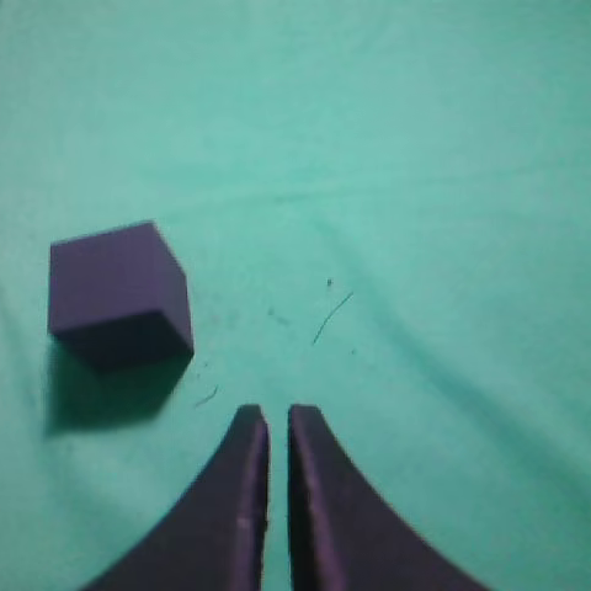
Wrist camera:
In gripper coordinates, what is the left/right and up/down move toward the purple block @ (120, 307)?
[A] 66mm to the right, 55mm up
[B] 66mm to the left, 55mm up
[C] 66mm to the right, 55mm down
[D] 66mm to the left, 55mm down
[D]
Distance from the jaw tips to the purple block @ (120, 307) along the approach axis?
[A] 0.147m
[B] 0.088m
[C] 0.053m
[A]
